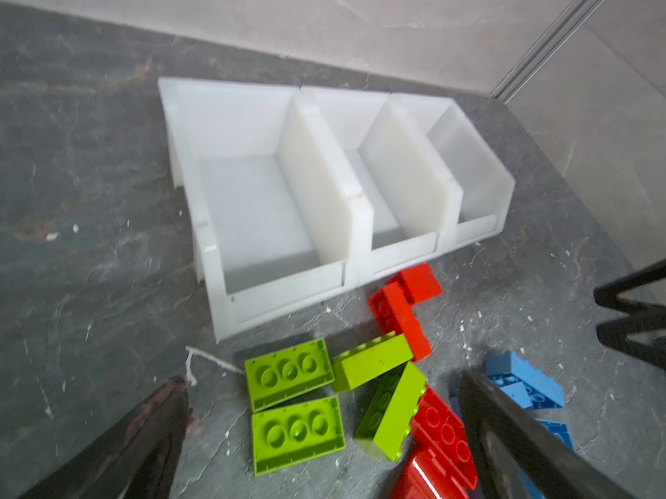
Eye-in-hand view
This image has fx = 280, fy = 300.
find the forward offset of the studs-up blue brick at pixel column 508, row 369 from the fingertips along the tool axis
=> About 12.2 cm.
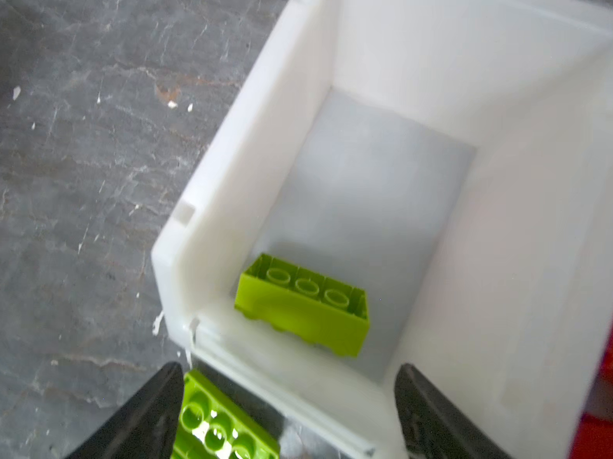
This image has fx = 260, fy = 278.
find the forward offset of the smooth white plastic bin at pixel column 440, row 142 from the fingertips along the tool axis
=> About 10.4 cm.
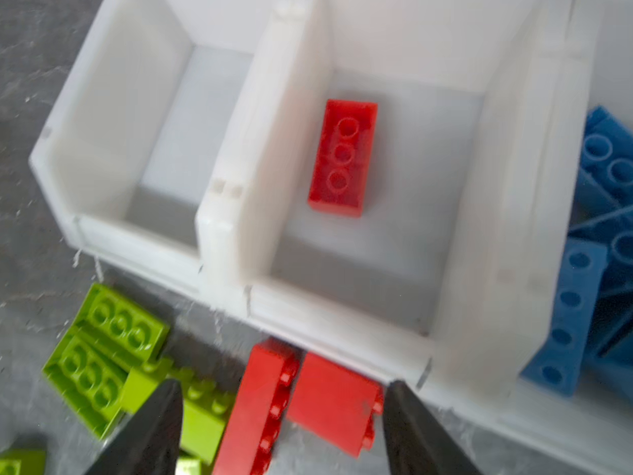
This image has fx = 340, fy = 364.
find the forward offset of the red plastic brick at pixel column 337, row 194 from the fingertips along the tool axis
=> About 11.9 cm.
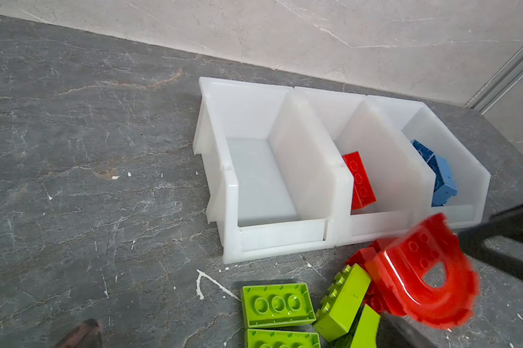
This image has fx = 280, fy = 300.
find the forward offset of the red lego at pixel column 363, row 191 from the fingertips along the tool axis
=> About 24.2 cm.
